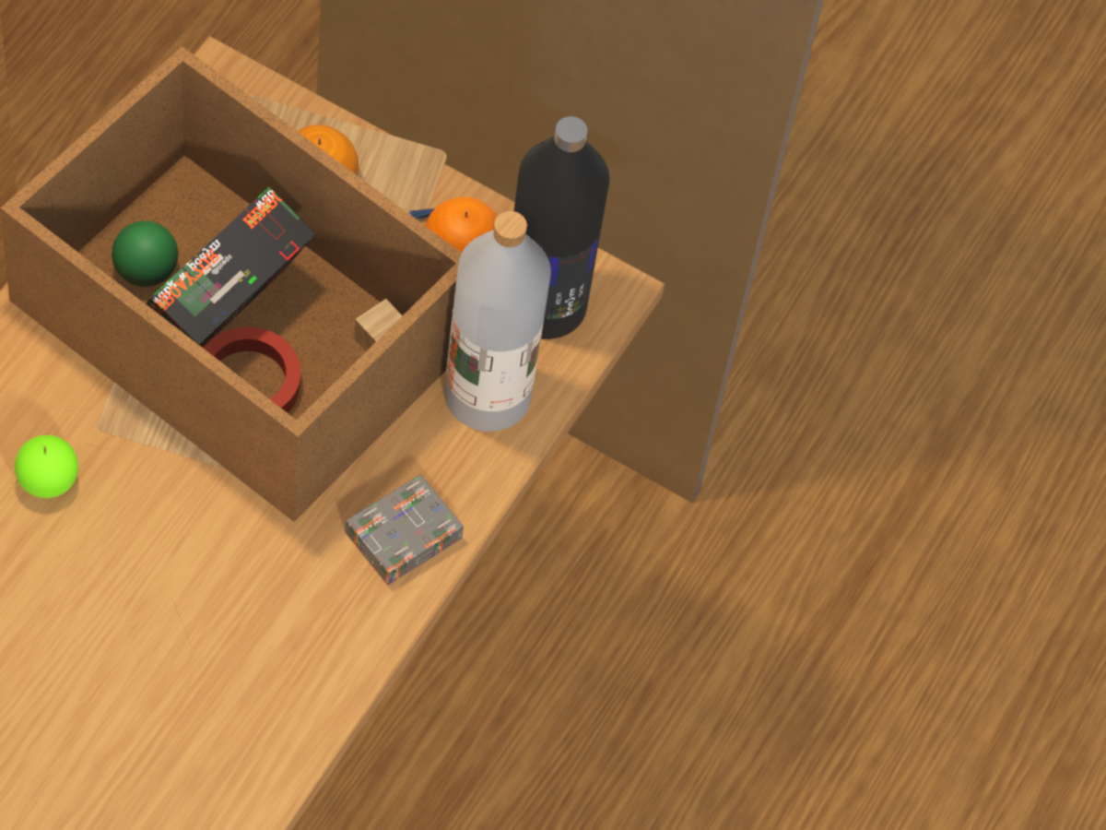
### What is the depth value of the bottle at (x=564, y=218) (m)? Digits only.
3.32

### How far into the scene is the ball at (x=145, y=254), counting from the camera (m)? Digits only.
3.45

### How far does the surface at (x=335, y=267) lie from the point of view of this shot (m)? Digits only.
3.54

